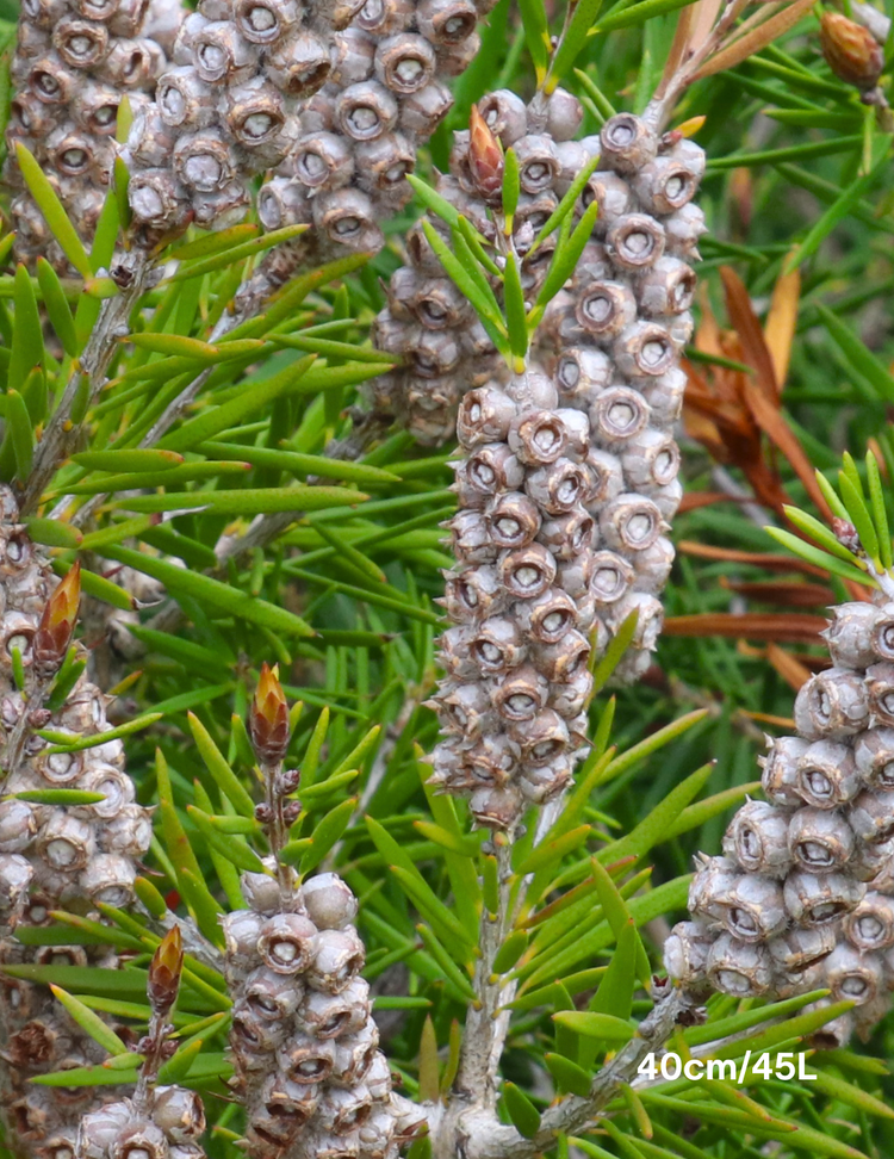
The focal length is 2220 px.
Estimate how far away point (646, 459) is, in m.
0.185
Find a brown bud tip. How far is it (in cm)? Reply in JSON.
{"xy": [57, 624], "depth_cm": 15.7}
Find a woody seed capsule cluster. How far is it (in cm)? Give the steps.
Position in the image: (519, 601)
Endpoints: (504, 826), (529, 372)
Size in the image = √((529 − 504)² + (826 − 372)²) = 455 px
True size ≈ 3.5 cm
Distance from the camera = focal length × true size / size in the image = 2220 × 3.5 / 455 = 17.1 cm
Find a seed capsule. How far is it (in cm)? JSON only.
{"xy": [759, 840], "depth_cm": 16.3}
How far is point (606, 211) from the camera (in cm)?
19.0
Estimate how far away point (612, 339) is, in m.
0.187
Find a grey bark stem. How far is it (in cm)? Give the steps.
Position in the image: (88, 371)
Endpoints: (24, 512), (143, 252)
Size in the image = √((143 − 24)² + (512 − 252)²) = 286 px
True size ≈ 2.3 cm
Distance from the camera = focal length × true size / size in the image = 2220 × 2.3 / 286 = 17.9 cm
